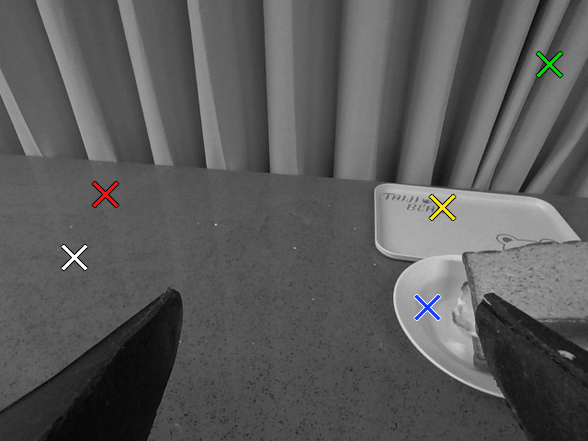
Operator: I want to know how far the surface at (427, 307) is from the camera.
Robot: ~0.419 metres
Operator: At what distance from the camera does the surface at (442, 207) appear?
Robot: ~0.635 metres
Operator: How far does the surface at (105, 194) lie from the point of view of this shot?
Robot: ~0.681 metres
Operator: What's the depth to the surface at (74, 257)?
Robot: ~0.516 metres
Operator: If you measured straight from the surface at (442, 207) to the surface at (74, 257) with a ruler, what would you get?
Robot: ~0.586 metres
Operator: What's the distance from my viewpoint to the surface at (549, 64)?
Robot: ~0.560 metres
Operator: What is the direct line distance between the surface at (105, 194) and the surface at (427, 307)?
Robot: ~0.588 metres
